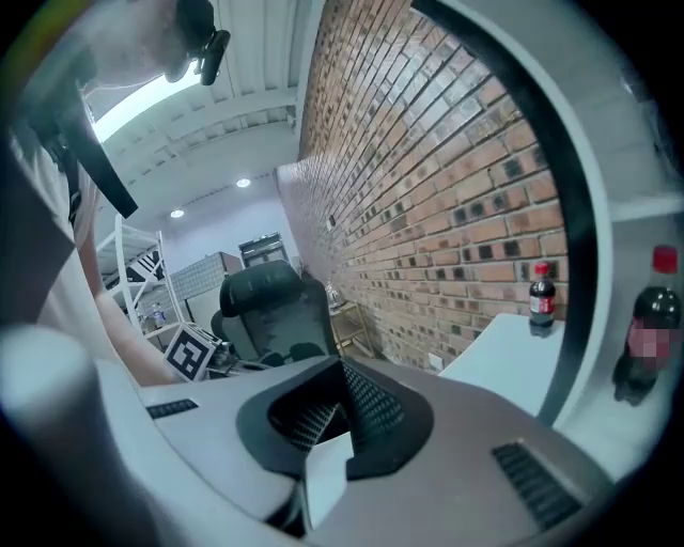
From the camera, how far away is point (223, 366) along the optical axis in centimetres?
17.8

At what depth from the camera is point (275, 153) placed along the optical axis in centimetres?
157.8

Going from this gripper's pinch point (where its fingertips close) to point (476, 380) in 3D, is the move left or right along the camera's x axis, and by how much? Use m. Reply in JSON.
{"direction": "right", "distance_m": 0.259}

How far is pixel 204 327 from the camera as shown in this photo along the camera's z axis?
1.988 m

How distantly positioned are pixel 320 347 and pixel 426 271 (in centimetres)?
54.7

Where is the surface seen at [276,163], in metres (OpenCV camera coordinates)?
(-0.833, -1.395, 1.747)

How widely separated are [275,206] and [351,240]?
14.639ft

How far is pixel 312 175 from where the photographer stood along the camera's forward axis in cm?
145.4

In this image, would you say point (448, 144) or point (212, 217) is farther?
point (212, 217)

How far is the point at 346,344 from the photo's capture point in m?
1.848

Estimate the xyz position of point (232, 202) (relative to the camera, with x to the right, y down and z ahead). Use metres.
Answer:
(-3.374, -2.194, 4.204)

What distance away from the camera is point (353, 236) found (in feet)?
3.739

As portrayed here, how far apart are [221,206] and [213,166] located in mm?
3467

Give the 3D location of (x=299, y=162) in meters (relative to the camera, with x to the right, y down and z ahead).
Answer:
(-0.507, -1.338, 1.701)

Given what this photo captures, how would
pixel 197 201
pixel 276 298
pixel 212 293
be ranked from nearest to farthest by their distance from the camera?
pixel 276 298 → pixel 212 293 → pixel 197 201

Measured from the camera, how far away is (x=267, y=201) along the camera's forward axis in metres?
4.573

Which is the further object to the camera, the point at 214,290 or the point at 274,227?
the point at 274,227

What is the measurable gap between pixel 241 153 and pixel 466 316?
2.431m

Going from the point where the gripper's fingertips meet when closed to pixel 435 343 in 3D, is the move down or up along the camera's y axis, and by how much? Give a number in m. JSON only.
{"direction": "down", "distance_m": 0.288}

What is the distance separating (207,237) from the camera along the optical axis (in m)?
3.964

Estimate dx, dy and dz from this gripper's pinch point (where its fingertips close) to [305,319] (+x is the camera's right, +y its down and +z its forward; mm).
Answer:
(-146, 143, 546)

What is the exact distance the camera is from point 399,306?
89.3cm

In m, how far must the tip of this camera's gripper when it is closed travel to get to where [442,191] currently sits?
0.539

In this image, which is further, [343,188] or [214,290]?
[214,290]

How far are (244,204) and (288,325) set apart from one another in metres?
5.204

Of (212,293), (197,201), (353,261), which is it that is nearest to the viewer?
(353,261)

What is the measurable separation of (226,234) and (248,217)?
854 millimetres
